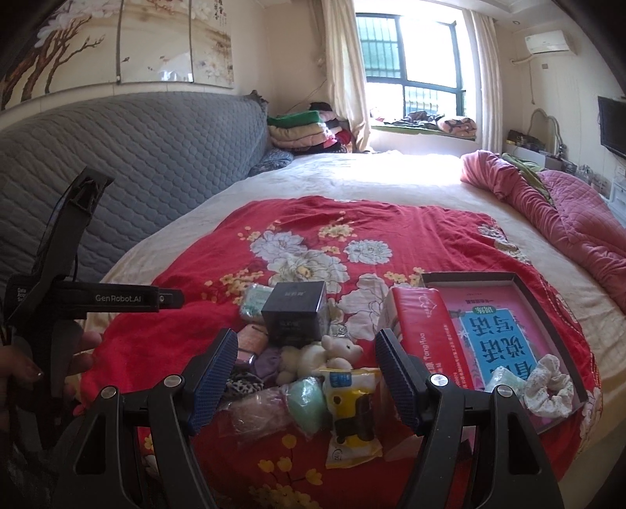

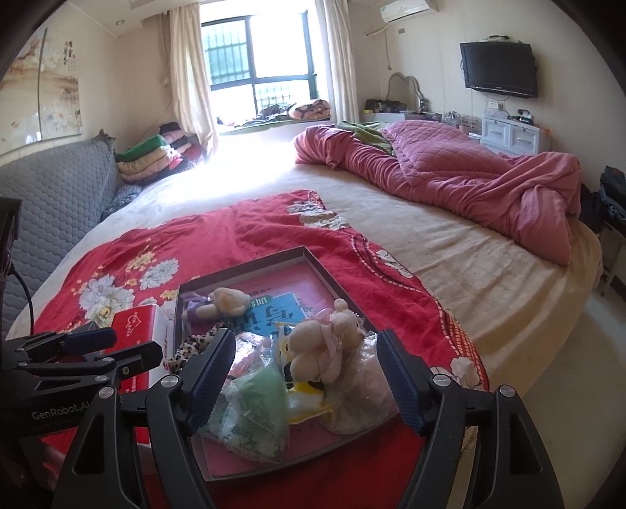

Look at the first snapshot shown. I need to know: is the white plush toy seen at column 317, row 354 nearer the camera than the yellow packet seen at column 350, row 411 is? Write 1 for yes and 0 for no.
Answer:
0
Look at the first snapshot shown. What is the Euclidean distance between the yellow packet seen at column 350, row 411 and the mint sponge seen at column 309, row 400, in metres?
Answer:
0.044
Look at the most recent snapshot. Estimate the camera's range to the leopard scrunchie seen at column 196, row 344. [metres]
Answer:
0.242
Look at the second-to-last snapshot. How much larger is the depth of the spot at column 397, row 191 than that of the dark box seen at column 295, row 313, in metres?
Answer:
0.564
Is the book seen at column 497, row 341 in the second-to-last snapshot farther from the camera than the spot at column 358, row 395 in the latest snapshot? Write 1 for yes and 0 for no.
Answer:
1
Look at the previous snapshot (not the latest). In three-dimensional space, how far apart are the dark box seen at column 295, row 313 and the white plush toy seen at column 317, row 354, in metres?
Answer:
0.056
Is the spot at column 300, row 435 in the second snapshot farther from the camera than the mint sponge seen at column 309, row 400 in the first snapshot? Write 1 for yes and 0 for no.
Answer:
0
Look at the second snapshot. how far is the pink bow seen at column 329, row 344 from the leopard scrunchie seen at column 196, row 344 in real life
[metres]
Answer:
0.159
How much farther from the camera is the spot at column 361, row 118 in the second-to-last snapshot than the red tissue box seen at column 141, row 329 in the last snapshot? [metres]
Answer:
2.002
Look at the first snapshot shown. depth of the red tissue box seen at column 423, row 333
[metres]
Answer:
0.212
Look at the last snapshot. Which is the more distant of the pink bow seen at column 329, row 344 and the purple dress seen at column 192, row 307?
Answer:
purple dress
